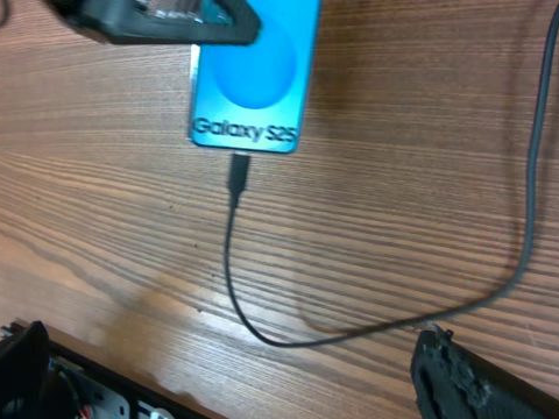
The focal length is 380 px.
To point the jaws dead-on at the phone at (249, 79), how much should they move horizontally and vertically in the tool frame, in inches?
right by 0.4 in, then up by 1.9 in
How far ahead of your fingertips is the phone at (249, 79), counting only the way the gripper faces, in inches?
6.2 in
